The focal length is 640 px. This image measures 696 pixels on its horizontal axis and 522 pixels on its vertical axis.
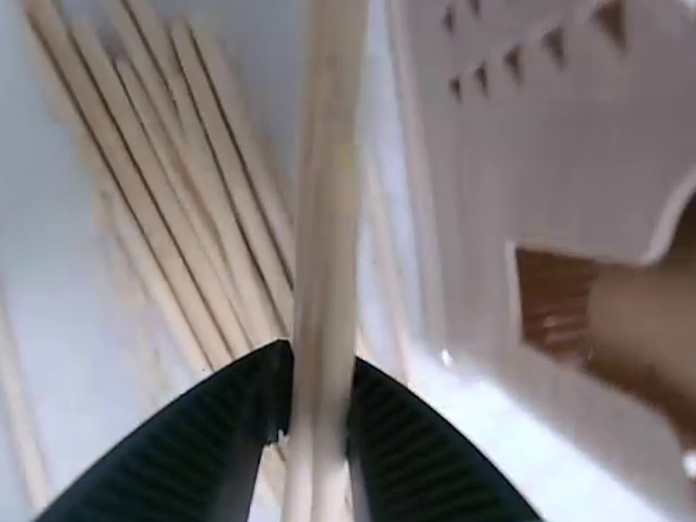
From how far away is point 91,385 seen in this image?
0.191 metres

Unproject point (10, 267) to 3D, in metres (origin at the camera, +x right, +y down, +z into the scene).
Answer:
(-0.098, 0.002, 0.181)

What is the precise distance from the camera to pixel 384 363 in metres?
0.211

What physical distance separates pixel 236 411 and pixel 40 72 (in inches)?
4.89

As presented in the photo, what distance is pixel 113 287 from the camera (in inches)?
7.42

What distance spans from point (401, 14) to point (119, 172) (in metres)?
0.096

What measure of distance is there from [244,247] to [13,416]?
8.5 cm

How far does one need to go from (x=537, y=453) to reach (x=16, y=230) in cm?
18.6

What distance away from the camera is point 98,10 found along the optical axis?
7.01 inches

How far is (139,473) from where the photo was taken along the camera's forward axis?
0.298 ft

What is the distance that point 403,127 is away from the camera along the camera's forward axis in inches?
7.94

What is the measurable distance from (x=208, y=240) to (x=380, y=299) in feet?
0.192

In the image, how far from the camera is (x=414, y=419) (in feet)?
0.353

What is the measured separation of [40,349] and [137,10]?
0.103 meters

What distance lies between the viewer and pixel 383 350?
0.211 meters

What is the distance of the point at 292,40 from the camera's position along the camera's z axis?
0.650 feet

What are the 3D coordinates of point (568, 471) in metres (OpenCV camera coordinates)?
(0.078, 0.075, 0.237)

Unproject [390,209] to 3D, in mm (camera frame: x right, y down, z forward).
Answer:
(13, -16, 205)
